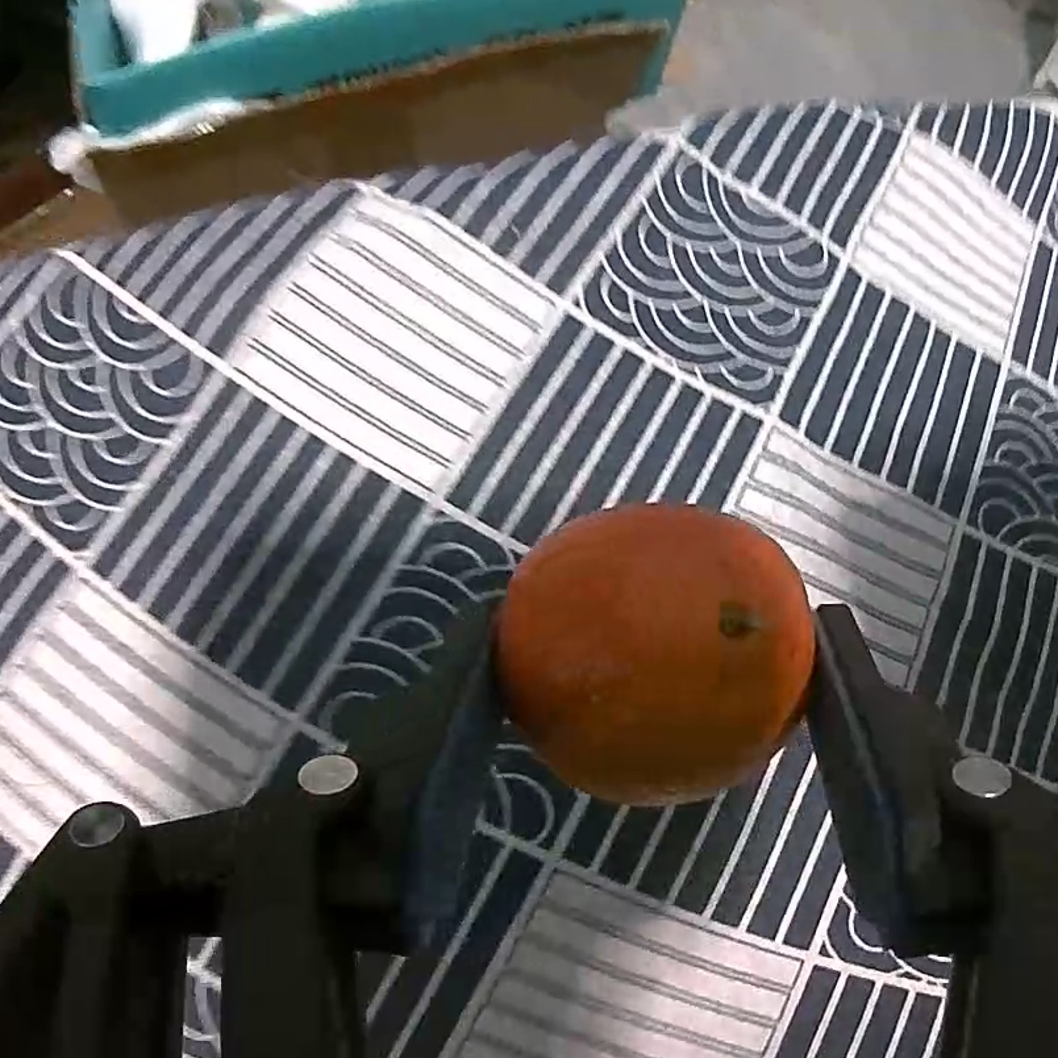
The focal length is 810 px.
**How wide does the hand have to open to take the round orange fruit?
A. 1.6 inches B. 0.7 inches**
A.

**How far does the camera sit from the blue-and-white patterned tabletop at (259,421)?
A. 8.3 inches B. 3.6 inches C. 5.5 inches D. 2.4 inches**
A.

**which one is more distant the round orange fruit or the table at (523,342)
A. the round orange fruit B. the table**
B.

